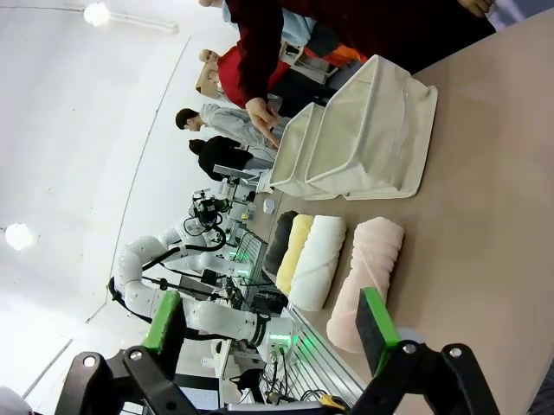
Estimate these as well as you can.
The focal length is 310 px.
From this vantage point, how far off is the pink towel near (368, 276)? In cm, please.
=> Roughly 46.3 cm
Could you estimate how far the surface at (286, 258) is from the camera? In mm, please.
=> Roughly 829 mm
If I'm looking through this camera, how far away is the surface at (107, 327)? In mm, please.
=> Roughly 3933 mm
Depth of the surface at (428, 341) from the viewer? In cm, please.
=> Roughly 36.2 cm
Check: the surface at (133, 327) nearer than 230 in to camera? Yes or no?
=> Yes
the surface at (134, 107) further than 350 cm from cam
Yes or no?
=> Yes
